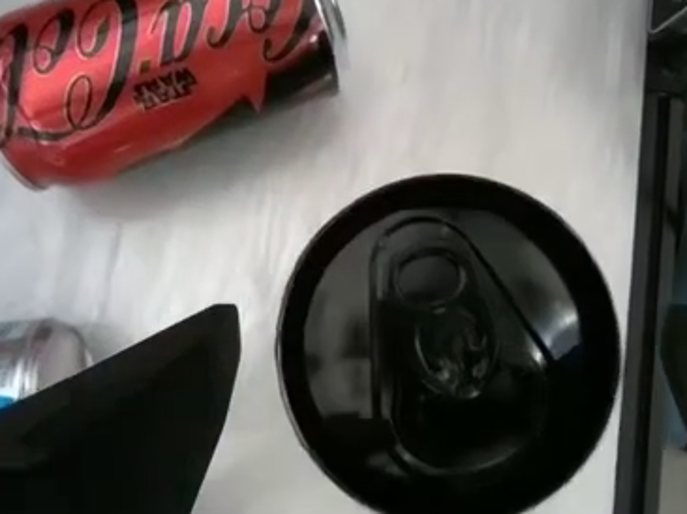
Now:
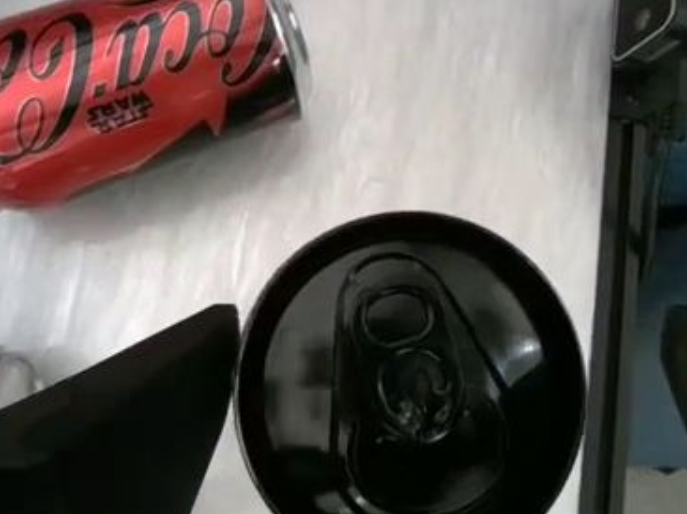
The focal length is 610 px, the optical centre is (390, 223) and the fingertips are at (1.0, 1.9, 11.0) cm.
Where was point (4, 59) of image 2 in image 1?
[53, 37]
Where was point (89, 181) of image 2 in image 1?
[134, 157]
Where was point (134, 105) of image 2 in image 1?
[178, 82]
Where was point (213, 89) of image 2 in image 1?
[253, 65]
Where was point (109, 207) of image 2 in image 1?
[151, 184]
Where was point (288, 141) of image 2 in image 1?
[325, 117]
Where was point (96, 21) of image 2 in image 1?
out of view
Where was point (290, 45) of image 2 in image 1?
[328, 21]
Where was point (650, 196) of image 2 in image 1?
out of view
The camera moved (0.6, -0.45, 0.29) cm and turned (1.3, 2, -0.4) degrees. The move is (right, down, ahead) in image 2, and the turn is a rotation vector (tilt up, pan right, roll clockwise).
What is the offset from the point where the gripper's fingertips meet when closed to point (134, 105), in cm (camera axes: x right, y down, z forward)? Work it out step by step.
In image 1: (178, 82)
Lens distortion: small
Corrected for the turn = (178, 82) rotated by (-1.3, -2, 0.4) degrees = (156, 93)
Shift in x = 156 - 134 = 22 px
Pixels from centre = 156 - 390 = -234 px
Depth = (focal length * move right - pixels from centre * move ahead) / shift = (610 * 0.6 - (-234) * 0.29) / 22 = (366 - (-67.86)) / 22 = 433.86 / 22 = 19.7 cm
Right of the camera = (x - centre x) * depth / focal length = (134 - 390) * 19.7 / 610 = -8.3 cm
Down from the camera = (y - centre y) * depth / focal length = (105 - 223) * 19.7 / 610 = -3.8 cm
From the fingertips = (right, down, depth) - fingertips = (-8.3, -3.8, 19.7) - (1.0, 1.9, 11.0) = (-9.3, -5.7, 8.7) cm
Between the fingers? no
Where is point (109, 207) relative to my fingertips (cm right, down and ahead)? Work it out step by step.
In image 1: (151, 184)
Lens distortion: small
Corrected for the turn = (151, 184) rotated by (-1.3, -2, 0.4) degrees = (127, 196)
Shift in x = 127 - 109 = 18 px
Pixels from centre = 127 - 390 = -263 px
Depth = (focal length * move right - pixels from centre * move ahead) / shift = (610 * 0.6 - (-263) * 0.29) / 18 = (366 - (-76.27)) / 18 = 442.27 / 18 = 24.6 cm
Right of the camera = (x - centre x) * depth / focal length = (109 - 390) * 24.6 / 610 = -11.3 cm
Down from the camera = (y - centre y) * depth / focal length = (207 - 223) * 24.6 / 610 = -0.6 cm
From the fingertips = (right, down, depth) - fingertips = (-11.3, -0.6, 24.6) - (1.0, 1.9, 11.0) = (-12.3, -2.5, 13.6) cm
Between the fingers? no
